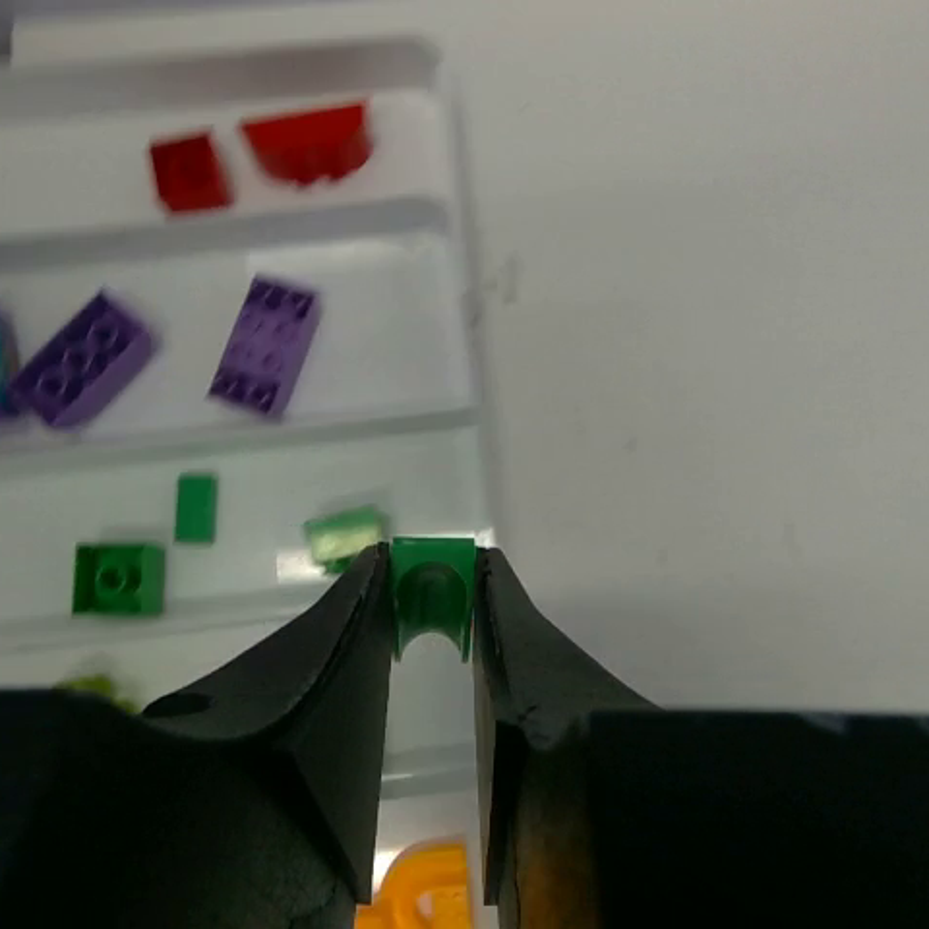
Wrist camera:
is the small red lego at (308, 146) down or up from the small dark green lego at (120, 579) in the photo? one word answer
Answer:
Up
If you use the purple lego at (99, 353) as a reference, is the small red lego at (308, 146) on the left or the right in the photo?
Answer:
Right
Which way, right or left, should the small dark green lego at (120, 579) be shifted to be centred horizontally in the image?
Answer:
Right
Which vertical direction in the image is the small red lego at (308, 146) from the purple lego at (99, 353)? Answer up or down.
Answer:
Up
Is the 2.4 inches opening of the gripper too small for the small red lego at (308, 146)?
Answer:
No
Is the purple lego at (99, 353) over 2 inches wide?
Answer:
No
